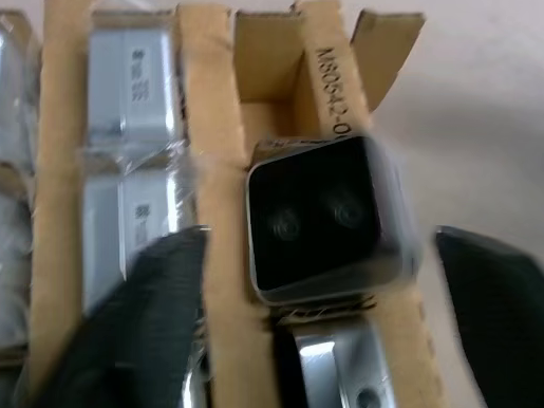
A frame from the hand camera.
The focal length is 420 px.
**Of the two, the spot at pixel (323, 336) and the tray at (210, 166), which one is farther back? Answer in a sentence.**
Between the spot at pixel (323, 336) and the tray at (210, 166), the greater distance from the camera belongs to the tray at (210, 166).

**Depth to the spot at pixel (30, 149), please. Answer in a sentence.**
The spot at pixel (30, 149) appears at a camera distance of 0.119 m.

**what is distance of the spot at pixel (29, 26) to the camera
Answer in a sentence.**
The spot at pixel (29, 26) is at a depth of 0.134 m.

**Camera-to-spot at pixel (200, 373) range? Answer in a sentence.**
The camera is separated from the spot at pixel (200, 373) by 0.106 m.

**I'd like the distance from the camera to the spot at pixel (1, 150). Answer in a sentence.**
The picture puts the spot at pixel (1, 150) at a depth of 0.115 m.

